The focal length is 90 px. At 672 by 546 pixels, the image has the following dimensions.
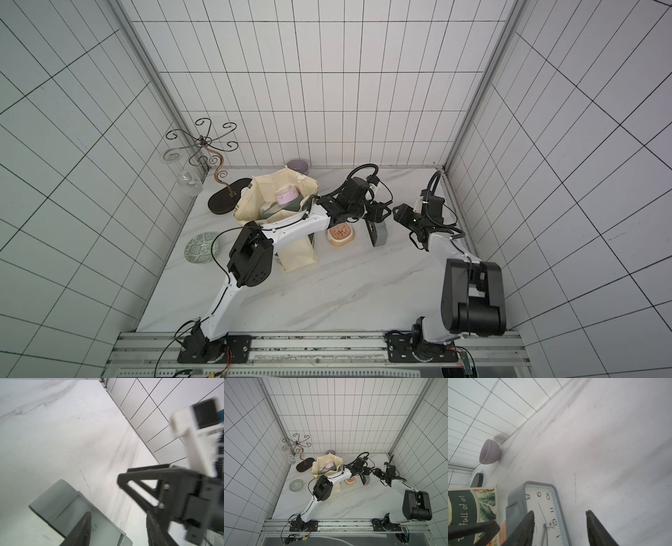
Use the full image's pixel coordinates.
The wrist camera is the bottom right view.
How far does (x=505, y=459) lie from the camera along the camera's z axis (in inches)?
16.96

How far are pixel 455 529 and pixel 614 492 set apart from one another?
220 mm

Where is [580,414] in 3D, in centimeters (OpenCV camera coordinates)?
(5.2, -11.3, 24.0)

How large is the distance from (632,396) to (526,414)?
36.8 cm

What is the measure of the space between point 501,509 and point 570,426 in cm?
36.7

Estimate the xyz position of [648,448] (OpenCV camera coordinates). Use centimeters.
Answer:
(14.0, -2.0, 14.8)

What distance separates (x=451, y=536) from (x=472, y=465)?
814 mm

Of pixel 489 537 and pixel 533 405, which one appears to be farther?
pixel 533 405

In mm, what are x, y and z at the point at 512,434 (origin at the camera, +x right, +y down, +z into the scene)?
(-227, -123, 454)

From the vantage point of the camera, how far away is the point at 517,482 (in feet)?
1.091

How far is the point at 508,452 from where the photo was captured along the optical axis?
42.9 centimetres

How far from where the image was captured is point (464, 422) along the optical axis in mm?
401

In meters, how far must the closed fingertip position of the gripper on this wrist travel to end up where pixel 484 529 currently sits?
0.097

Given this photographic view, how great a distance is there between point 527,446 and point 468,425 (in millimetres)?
304

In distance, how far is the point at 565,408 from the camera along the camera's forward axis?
278mm

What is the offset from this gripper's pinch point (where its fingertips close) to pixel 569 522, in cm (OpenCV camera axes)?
(1.8, 6.5, 9.5)

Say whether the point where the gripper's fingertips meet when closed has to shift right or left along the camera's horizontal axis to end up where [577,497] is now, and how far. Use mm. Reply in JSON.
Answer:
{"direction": "right", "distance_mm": 34}

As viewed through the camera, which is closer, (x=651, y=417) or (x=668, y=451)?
(x=668, y=451)

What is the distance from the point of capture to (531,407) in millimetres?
380

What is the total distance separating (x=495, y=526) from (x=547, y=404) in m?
0.346

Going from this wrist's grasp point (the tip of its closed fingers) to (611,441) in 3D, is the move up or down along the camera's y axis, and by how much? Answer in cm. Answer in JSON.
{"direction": "up", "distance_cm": 8.8}

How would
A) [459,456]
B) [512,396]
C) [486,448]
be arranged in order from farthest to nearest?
[459,456] > [486,448] > [512,396]

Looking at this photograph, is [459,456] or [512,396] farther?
[459,456]

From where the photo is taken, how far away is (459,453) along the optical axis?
22.55 inches

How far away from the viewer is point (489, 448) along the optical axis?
0.403 meters

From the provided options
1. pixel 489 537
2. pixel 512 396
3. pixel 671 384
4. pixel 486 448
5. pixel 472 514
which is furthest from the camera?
pixel 486 448

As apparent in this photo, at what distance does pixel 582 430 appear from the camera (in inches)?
8.87
